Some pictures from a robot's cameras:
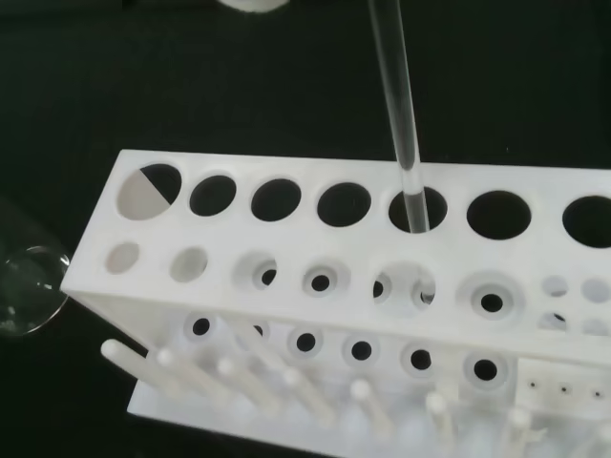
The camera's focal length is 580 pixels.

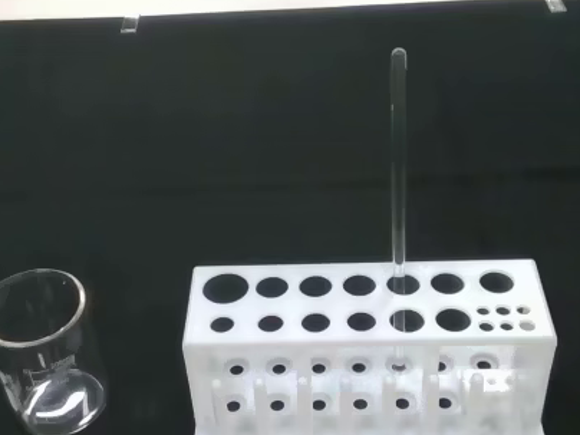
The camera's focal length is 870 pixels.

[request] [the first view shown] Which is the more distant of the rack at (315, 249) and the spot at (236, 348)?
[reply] The spot at (236, 348)
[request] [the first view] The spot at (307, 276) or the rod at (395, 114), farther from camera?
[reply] The spot at (307, 276)
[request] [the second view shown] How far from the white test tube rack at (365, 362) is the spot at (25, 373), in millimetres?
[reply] 214 millimetres
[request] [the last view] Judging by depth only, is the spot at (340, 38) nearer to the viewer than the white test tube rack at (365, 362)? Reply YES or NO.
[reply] NO
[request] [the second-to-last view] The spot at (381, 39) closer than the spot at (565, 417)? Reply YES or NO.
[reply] YES
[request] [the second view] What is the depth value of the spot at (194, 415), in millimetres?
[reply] 581 millimetres
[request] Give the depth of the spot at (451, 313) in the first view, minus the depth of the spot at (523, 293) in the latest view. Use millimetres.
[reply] -363 millimetres
